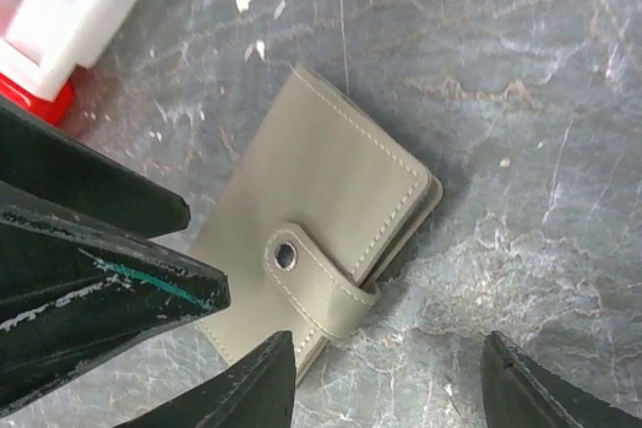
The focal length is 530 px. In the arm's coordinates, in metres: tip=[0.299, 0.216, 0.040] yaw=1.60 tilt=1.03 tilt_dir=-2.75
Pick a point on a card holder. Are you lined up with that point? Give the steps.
Card holder: at (328, 199)
Where the gripper would land if lowered vertically: (437, 335)
Error right in the picture ~ -0.031 m
Error up in the picture ~ 0.045 m
Picture right, in the arm's axes = (cos(yaw), sin(yaw)) = (cos(1.60), sin(1.60)) = (-0.029, 1.000)
Picture up, in the arm's axes = (-sin(yaw), cos(yaw)) = (-1.000, -0.029)
Move = error right * picture right + error up * picture up = -0.031 * (-0.029, 1.000) + 0.045 * (-1.000, -0.029) = (-0.044, -0.032) m
New position = tip + move = (0.299, 0.216) + (-0.044, -0.032) = (0.255, 0.184) m
Length of the move = sqrt((-0.044)**2 + (-0.032)**2) = 0.054 m
Lined up (within 0.02 m)? 0.054 >= 0.02, so no
